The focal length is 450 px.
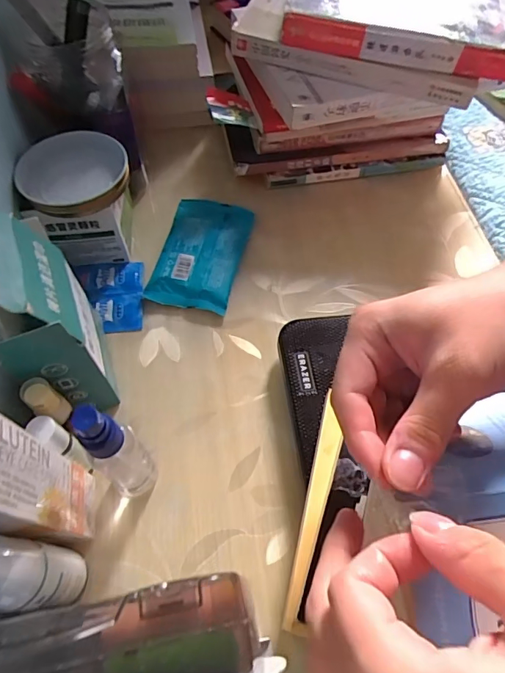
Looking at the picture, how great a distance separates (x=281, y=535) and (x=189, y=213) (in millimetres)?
319

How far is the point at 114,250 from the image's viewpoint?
428 millimetres

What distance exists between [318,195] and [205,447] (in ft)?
1.009

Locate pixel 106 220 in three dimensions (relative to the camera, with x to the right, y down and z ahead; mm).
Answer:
(-131, -104, 402)

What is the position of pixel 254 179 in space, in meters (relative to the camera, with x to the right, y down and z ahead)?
(0.002, -0.173, 0.491)

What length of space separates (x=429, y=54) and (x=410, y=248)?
17.2cm

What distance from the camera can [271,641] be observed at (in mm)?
288

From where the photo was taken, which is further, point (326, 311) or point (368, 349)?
point (326, 311)

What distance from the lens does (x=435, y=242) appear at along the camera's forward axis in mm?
464

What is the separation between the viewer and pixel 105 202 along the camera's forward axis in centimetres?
37.5

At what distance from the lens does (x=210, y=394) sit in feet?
1.232

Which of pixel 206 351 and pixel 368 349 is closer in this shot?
pixel 368 349

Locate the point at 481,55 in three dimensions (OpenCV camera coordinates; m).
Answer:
(0.196, -0.241, 0.383)

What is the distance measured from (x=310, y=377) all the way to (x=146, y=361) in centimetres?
14.5

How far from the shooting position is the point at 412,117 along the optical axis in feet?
1.566

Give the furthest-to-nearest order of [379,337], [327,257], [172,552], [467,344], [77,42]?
[327,257], [77,42], [172,552], [379,337], [467,344]

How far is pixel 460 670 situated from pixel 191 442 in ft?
0.842

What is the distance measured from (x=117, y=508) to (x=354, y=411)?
0.212 m

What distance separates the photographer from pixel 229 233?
451mm

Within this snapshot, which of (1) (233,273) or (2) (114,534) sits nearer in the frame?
(2) (114,534)

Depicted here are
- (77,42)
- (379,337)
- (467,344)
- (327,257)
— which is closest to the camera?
(467,344)

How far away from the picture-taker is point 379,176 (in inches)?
20.05

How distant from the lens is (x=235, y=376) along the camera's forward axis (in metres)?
0.387
